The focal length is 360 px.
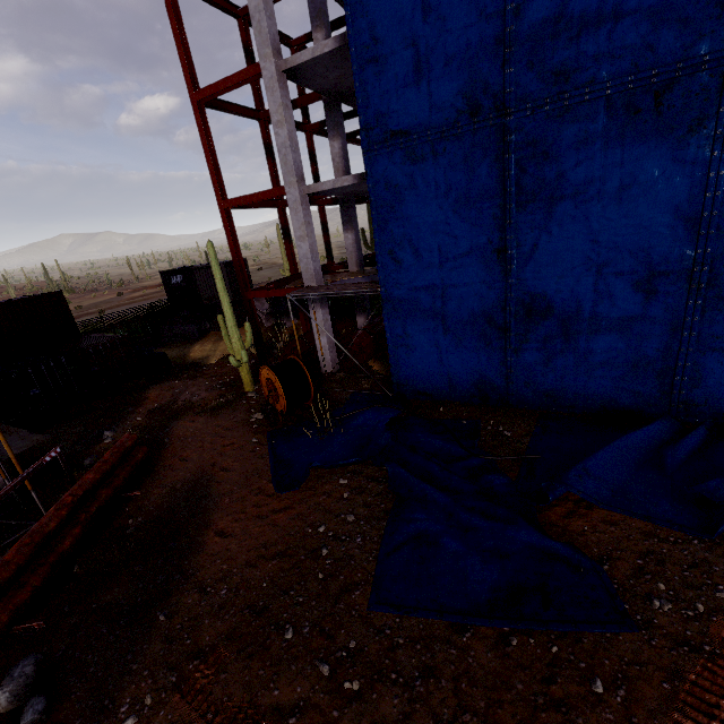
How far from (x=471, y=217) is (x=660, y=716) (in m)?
9.98

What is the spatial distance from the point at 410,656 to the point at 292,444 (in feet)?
22.6

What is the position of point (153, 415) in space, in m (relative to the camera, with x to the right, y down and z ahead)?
(-8.51, 2.19, 14.77)

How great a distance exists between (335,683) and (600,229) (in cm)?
1058

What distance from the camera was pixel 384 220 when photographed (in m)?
11.0

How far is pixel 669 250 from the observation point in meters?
8.35

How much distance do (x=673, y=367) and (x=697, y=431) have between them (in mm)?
1619

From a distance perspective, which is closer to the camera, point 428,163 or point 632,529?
point 632,529

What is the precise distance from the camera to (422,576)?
652 cm

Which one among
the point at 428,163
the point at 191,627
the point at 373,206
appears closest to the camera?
the point at 191,627

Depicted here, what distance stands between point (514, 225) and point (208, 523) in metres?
10.7

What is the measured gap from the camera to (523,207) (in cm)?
931

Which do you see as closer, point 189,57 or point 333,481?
point 333,481

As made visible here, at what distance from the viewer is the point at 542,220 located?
9227mm

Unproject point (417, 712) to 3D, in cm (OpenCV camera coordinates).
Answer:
(74, 460, 475)

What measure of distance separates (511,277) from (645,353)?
3.85 m

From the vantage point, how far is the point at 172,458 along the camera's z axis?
1163 cm

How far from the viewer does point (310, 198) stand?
1823 cm

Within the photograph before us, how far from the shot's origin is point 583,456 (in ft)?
28.9

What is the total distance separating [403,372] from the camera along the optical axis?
12.8 m

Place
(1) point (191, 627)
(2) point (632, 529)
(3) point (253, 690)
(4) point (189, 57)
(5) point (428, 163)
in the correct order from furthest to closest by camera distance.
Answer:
(4) point (189, 57), (5) point (428, 163), (2) point (632, 529), (1) point (191, 627), (3) point (253, 690)

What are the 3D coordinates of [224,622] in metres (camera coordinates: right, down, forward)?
(-2.39, 4.54, 6.30)

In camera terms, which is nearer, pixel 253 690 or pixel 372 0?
pixel 253 690
